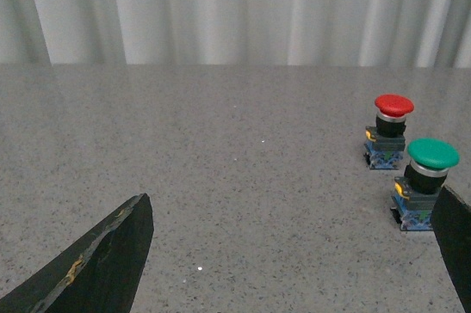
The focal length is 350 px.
1. how much to nudge the hand left or right for the green button at pixel (427, 181)
Right 128 mm.
2. how far forward along the approach axis is the green button at pixel (427, 181) relative to the finger tips
137 mm.
